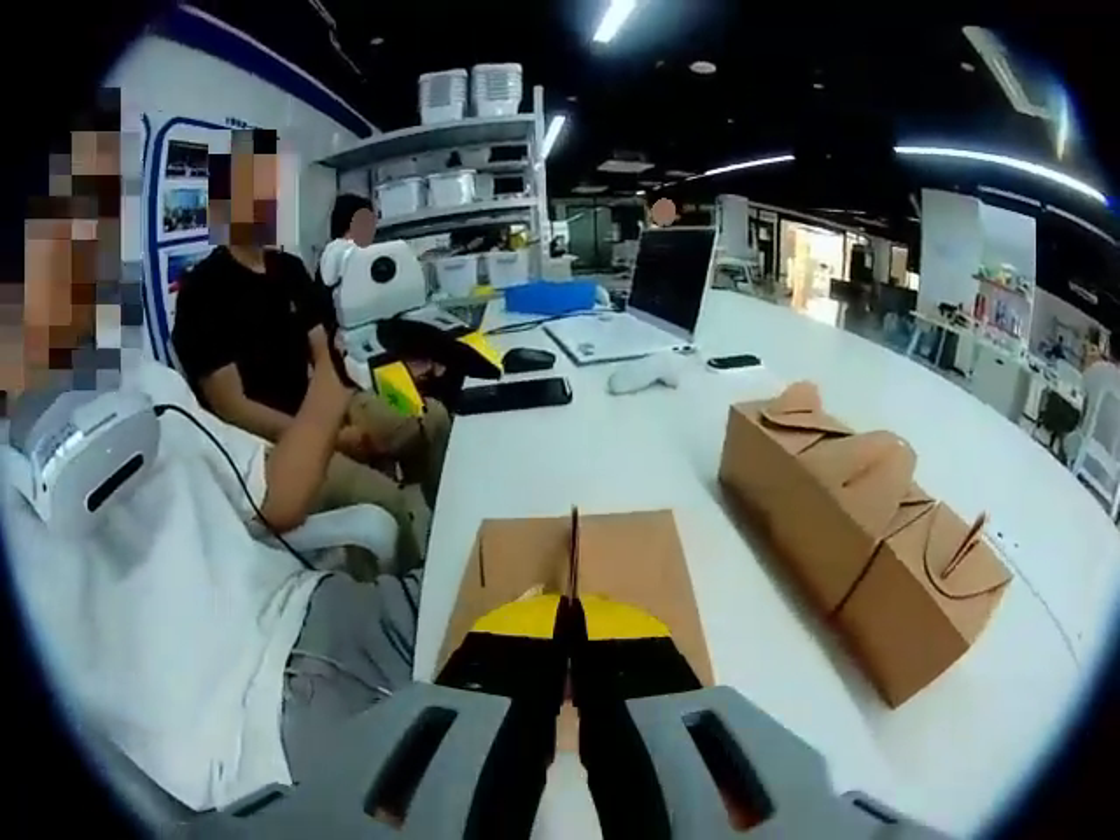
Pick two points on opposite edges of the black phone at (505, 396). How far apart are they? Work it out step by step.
Actual span ≈ 17.2 cm
Endpoints: (456, 402), (569, 389)
Span in the image = √((569 - 456)² + (402 - 389)²) = 114 px
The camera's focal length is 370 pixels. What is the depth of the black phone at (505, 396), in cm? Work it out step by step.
Depth = focal length · actual span / span in the image = 370 · 17.2 / 114 = 55.8 cm
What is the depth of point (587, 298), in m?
1.18
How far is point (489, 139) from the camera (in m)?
1.94
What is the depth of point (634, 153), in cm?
412.5
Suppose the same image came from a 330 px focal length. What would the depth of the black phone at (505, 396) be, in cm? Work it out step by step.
Depth = focal length · actual span / span in the image = 330 · 17.2 / 114 = 49.8 cm
